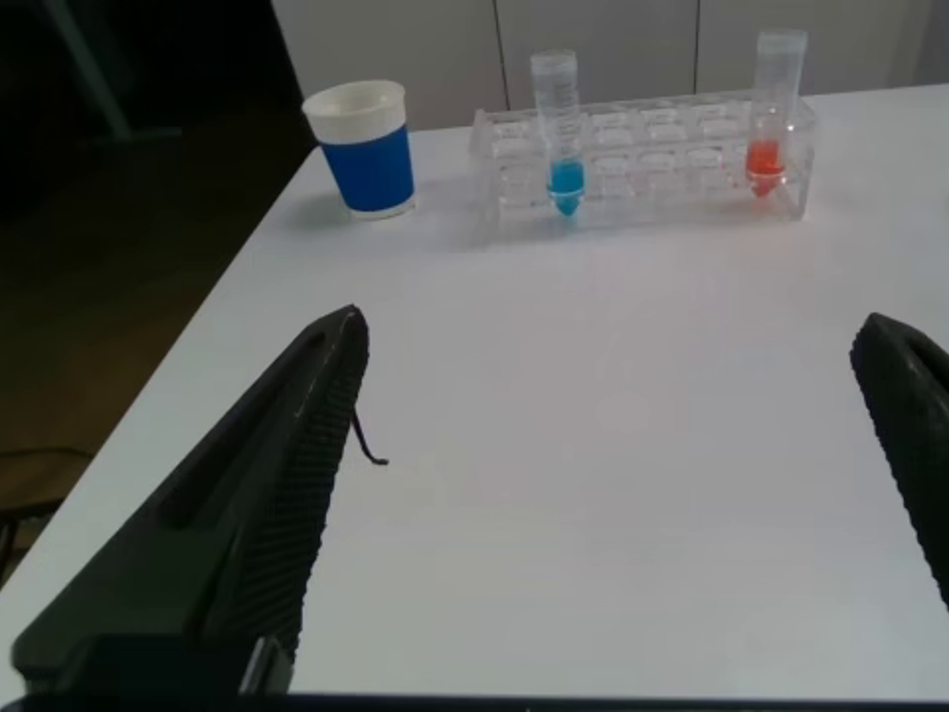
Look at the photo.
**Grasp planning: width of the blue-and-white paper cup seen at x=356, y=115?**
0.063m

**I'd like the distance from the camera to the blue-and-white paper cup seen at x=356, y=115.**
0.466m

**How big is the blue-and-white paper cup seen at x=356, y=115 along its longest side?**
0.106m

